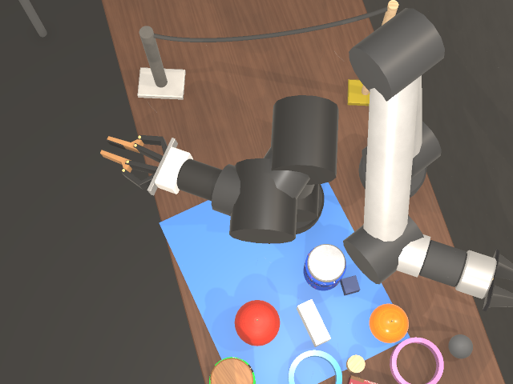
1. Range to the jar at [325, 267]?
1.37 m
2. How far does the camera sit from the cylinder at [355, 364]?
1.39 m
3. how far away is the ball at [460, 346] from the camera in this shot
1.39 m
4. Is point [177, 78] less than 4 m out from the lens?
yes
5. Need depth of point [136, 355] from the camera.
2.35 m
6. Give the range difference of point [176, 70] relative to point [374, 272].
0.26 m
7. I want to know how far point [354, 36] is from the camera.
1.60 m
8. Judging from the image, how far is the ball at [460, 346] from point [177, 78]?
0.74 m
